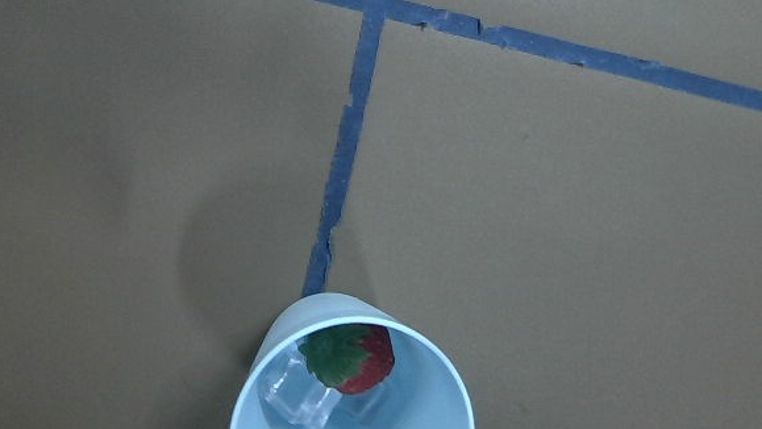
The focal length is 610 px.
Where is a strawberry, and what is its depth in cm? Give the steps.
Location: (348, 355)
Opposite edges: (308, 369), (391, 348)
Size in pixels = sqrt((391 - 308)^2 + (369 - 348)^2) = 86 px
Real size: about 3.5 cm
Distance from the camera = focal length * real size / size in pixels = 610 * 3.5 / 86 = 24.8 cm
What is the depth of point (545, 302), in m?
0.28
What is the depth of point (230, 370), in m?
0.27
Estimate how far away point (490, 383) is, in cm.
27.9
